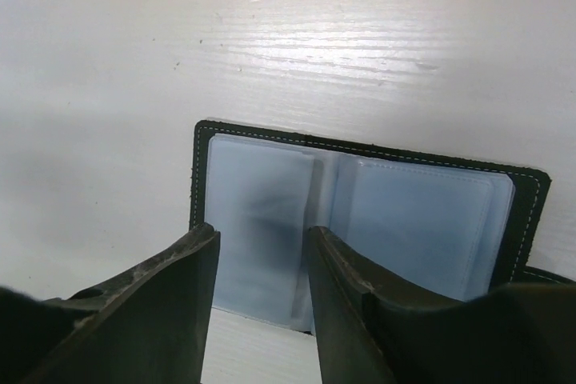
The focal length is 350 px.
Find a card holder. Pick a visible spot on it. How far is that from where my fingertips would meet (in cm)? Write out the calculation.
Where the fingertips would meet: at (261, 233), depth ≈ 14.9 cm
Card holder: at (424, 211), depth ≈ 14.8 cm
Forward = object depth - fingertip depth = 14.8 - 14.9 = -0.1 cm
Right of the fingertips ≈ 7.0 cm
Down from the fingertips ≈ -0.9 cm
Total distance = sqrt(forward^2 + right^2 + down^2) = sqrt((-0.1)^2 + 7.0^2 + (-0.9)^2) = 7.1 cm
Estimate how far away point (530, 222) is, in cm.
14.1
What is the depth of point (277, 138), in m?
0.170
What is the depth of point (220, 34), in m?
0.170
